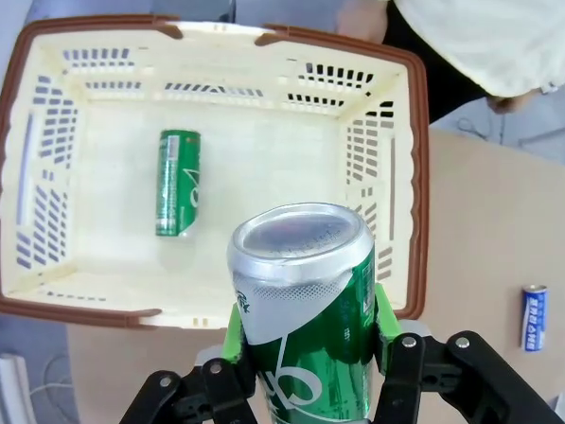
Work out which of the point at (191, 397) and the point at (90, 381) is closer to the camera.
The point at (191, 397).
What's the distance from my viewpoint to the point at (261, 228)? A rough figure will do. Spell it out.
One hundred twenty millimetres.
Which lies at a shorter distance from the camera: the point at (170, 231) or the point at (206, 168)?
The point at (170, 231).
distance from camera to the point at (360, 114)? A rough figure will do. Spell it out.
Four hundred fifteen millimetres.
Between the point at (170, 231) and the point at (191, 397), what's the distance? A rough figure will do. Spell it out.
Three hundred fourteen millimetres.
